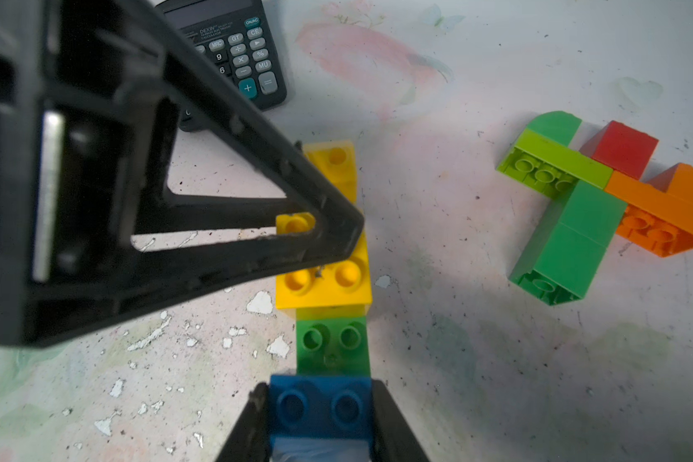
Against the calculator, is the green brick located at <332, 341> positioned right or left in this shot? right
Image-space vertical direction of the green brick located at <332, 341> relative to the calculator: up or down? down
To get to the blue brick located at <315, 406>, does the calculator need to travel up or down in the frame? down
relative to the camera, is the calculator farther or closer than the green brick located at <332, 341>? farther
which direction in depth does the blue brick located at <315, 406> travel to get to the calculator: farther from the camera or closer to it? farther
